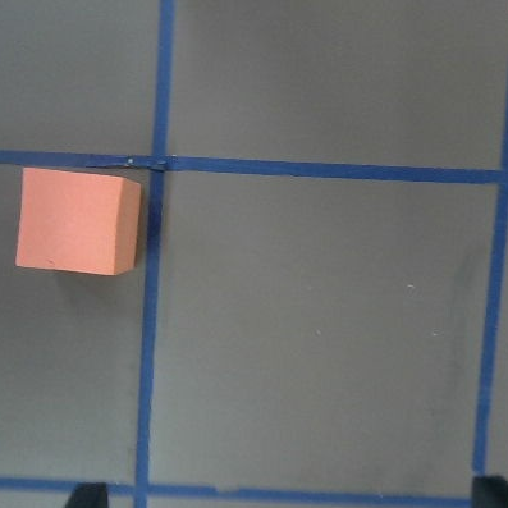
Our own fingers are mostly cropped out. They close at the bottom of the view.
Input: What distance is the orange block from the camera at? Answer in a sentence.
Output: The camera is 35.9cm from the orange block.
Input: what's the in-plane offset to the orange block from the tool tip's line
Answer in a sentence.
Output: Shift 11.2cm left and 7.3cm up.
